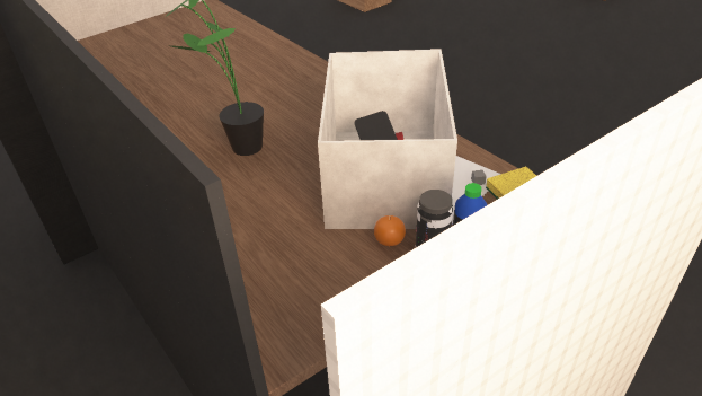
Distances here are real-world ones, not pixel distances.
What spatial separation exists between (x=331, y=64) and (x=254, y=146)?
276 mm

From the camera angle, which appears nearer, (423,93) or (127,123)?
(127,123)

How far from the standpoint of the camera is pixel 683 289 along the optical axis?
6.436ft

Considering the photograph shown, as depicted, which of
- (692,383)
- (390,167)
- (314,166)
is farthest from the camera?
(692,383)

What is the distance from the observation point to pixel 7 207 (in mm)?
2414

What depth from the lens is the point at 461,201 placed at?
3.754 feet

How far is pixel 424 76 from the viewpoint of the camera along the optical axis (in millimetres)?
1447

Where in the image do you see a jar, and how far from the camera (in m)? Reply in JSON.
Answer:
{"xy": [433, 214], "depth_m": 1.112}

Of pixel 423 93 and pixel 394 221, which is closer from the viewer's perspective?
pixel 394 221

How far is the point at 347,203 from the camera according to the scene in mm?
1217

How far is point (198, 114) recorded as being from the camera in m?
1.657

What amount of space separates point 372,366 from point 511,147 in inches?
85.41

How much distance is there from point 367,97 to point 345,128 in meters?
0.105

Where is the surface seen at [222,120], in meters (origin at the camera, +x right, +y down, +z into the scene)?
(-0.314, -0.190, 1.435)

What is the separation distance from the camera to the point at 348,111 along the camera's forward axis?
1512 mm

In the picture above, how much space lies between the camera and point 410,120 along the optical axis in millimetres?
1524

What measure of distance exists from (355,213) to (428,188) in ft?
0.525

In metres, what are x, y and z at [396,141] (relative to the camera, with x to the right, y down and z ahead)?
(0.084, -0.105, 1.119)
